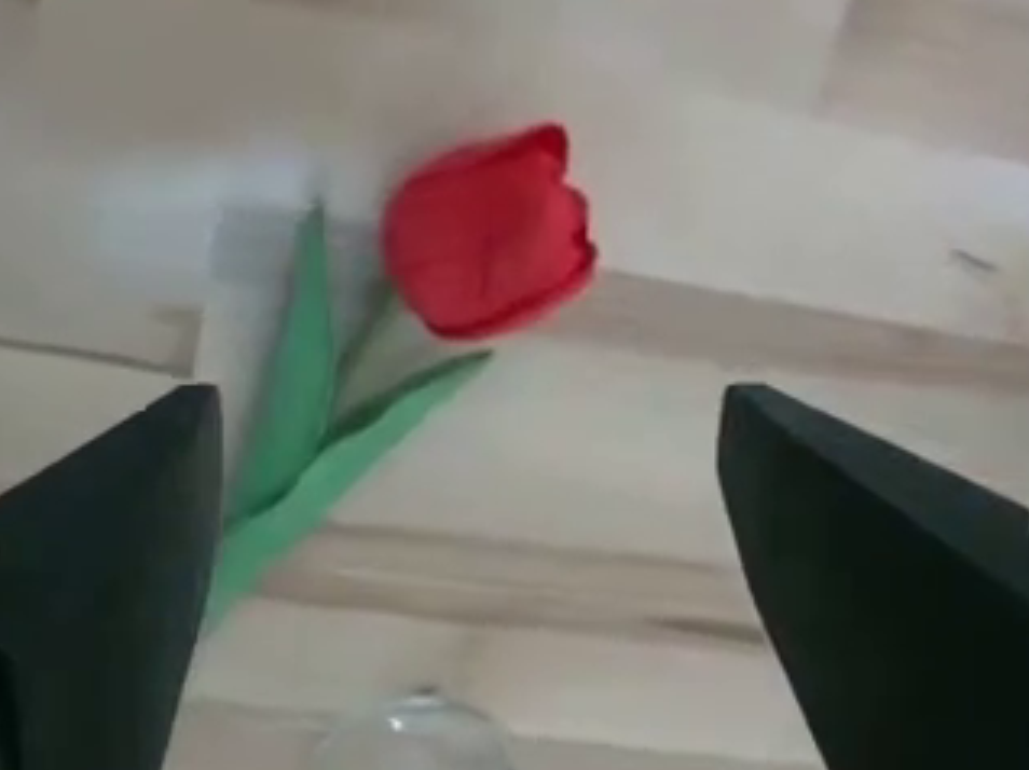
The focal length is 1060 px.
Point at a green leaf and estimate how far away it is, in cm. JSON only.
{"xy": [292, 409], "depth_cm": 24.7}
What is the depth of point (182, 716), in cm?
27.1
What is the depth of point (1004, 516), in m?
0.08
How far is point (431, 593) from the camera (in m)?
0.27
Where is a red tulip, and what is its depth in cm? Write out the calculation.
Position in the image: (486, 237)
Endpoints: (462, 151), (513, 328)
Apparent span = √((513 − 462)² + (328 − 151)²) = 184 px
Actual span ≈ 3.9 cm
Depth = focal length × actual span ÷ apparent span = 1060 × 3.9 ÷ 184 = 22.5 cm
